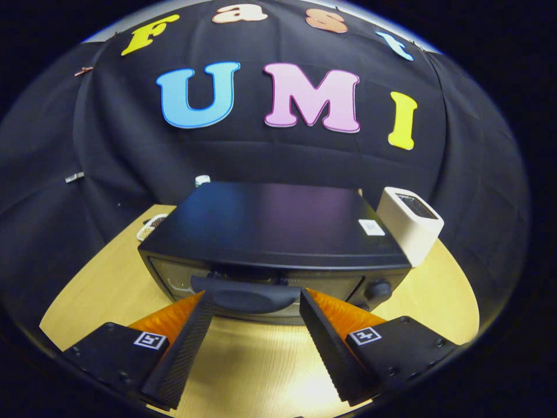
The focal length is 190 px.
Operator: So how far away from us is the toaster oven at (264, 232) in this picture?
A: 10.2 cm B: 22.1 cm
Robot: B
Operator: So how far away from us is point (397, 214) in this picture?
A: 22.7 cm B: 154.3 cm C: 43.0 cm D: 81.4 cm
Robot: C
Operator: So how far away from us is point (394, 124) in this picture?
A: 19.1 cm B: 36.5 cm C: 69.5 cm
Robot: C
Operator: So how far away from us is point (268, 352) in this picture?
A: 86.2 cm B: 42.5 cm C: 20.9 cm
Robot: C
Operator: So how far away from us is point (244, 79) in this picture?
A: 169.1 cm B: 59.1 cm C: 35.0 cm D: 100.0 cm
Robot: B
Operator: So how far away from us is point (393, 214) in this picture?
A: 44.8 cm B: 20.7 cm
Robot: A
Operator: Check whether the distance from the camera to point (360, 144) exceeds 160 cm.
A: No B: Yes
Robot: A
